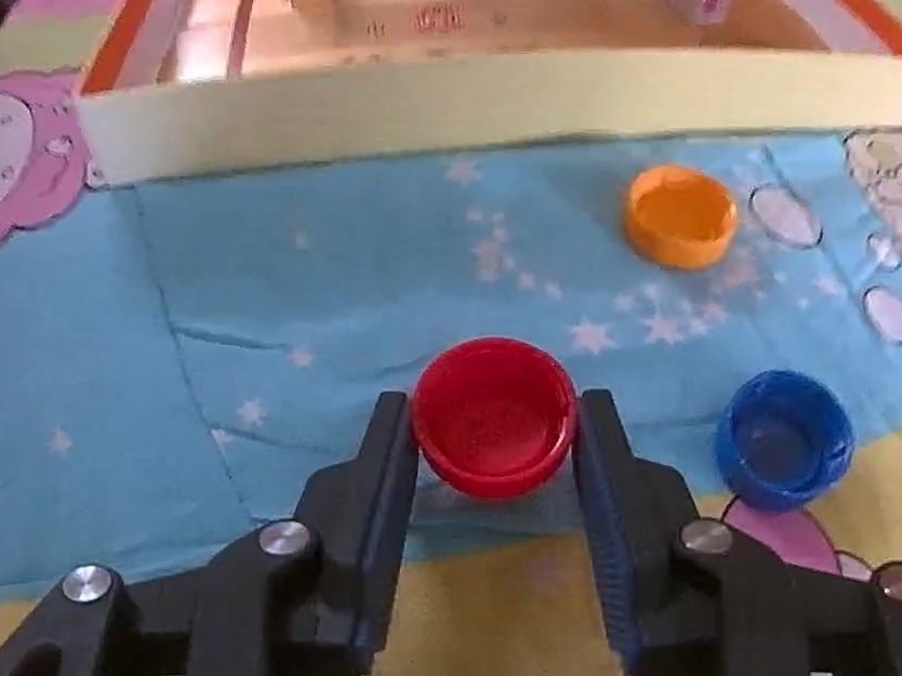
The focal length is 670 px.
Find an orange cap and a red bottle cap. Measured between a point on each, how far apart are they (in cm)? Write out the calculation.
Orange cap: at (678, 216), depth ~ 17.7 cm
Red bottle cap: at (492, 440), depth ~ 12.4 cm
Difference in the image plane ~ 6.7 cm
Depth difference = 17.7 - 12.4 = 5.3 cm
Total distance = sqrt(difference in the image plane**2 + depth difference**2) = sqrt(6.7**2 + 5.3**2) = 8.5 cm
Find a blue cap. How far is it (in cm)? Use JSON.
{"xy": [786, 434], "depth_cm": 13.5}
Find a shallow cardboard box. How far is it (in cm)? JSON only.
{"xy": [504, 118], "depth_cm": 19.2}
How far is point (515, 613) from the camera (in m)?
0.11
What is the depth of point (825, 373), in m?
0.15
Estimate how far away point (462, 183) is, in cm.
18.7
